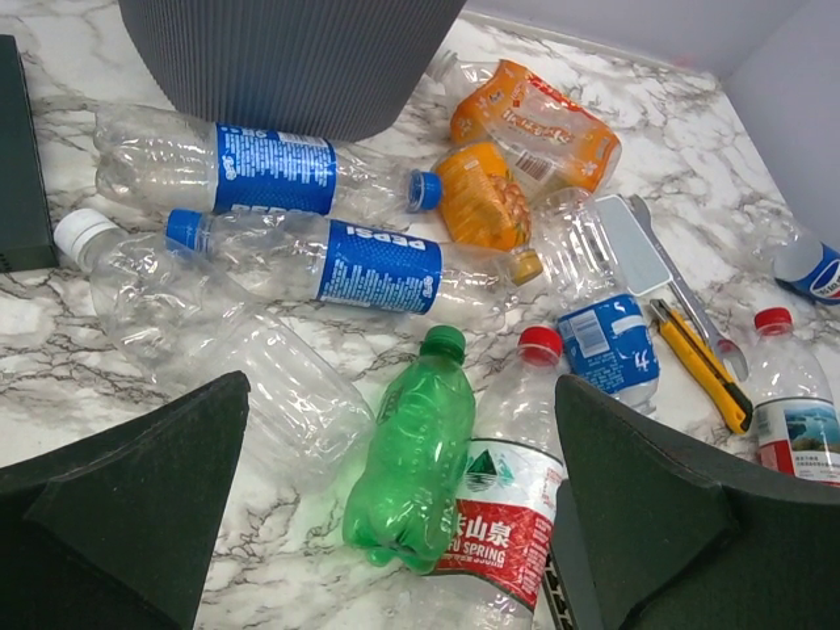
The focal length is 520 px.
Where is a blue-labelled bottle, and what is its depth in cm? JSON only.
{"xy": [164, 160], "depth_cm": 30.9}
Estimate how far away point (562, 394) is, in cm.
14.1
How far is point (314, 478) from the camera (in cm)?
30.0
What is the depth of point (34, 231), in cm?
28.5
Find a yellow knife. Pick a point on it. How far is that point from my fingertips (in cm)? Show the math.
Where the fingertips would meet: pixel (401, 386), depth ≈ 14.9 cm
Yellow knife: pixel (696, 355), depth ≈ 47.7 cm
Ahead = object depth - fingertip depth = 47.7 - 14.9 = 32.8 cm
Right of the fingertips ≈ 26.1 cm
Down from the fingertips ≈ 1.3 cm
Distance = sqrt(ahead^2 + right^2 + down^2) = sqrt(32.8^2 + 26.1^2 + 1.3^2) = 41.9 cm
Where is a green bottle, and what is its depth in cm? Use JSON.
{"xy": [400, 504], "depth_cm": 26.4}
